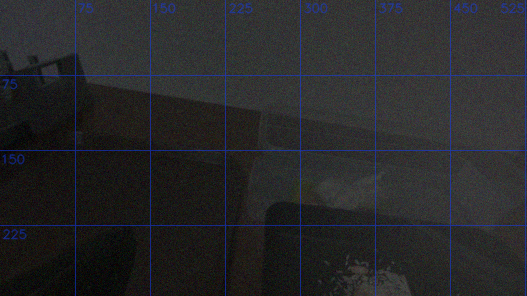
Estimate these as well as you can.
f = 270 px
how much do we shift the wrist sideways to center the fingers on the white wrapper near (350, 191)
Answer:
Right 10.2 cm.
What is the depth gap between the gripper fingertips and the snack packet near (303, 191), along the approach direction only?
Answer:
19.5 cm.
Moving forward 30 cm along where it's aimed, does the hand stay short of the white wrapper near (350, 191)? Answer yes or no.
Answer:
No.
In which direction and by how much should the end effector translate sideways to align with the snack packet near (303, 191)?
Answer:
Right 4.9 cm.
